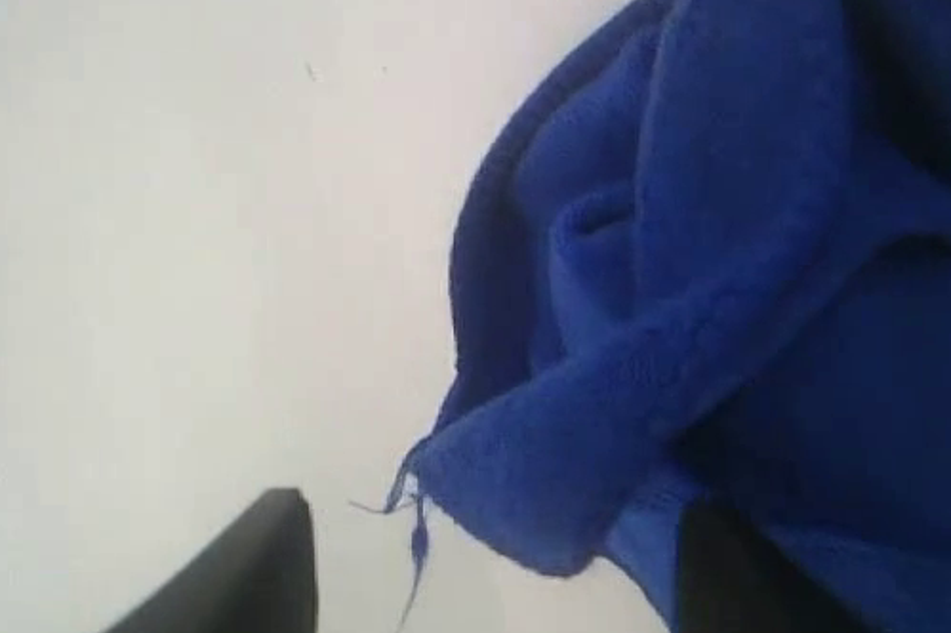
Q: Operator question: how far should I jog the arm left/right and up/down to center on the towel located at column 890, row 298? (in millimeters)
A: Right: 62 millimetres / up: 24 millimetres
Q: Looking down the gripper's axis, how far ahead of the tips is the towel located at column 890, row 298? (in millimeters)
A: 35 millimetres
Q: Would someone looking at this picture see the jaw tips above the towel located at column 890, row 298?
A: No
